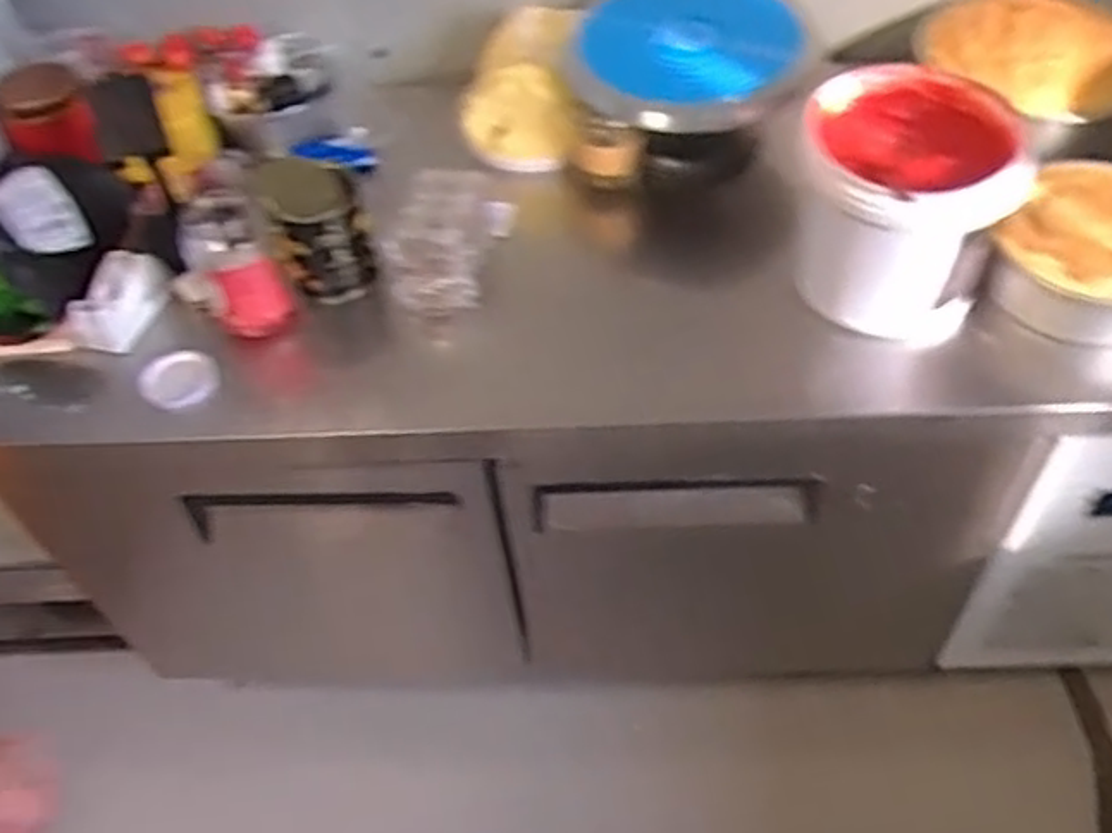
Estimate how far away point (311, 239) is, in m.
1.05
